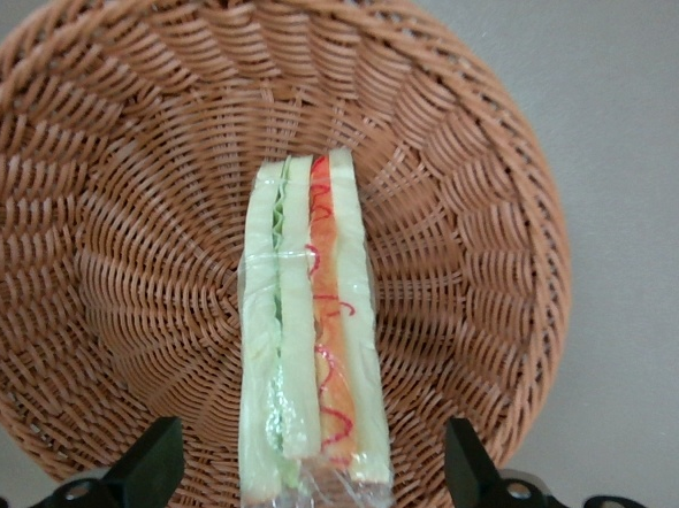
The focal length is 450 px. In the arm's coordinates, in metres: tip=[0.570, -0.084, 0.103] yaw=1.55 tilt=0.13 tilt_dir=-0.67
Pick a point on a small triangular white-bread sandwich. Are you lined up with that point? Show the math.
Small triangular white-bread sandwich: at (311, 358)
Spot straight below the gripper: (317, 424)
Error right in the image ≈ -0.001 m
Error up in the image ≈ 0.027 m
Image right, in the arm's axes = (cos(yaw), sin(yaw)) = (cos(1.55), sin(1.55)) = (0.021, 1.000)
Image up, in the arm's axes = (-sin(yaw), cos(yaw)) = (-1.000, 0.021)
Move = error right · image right + error up · image up = -0.001 · (0.021, 1.000) + 0.027 · (-1.000, 0.021) = (-0.027, 0.000) m
New position = tip + move = (0.570, -0.084) + (-0.027, 0.000) = (0.543, -0.084) m
Length of the move = √((-0.027)² + 0.000²) = 0.027 m
Lined up (within 0.02 m)? 0.027 ≥ 0.02, so no
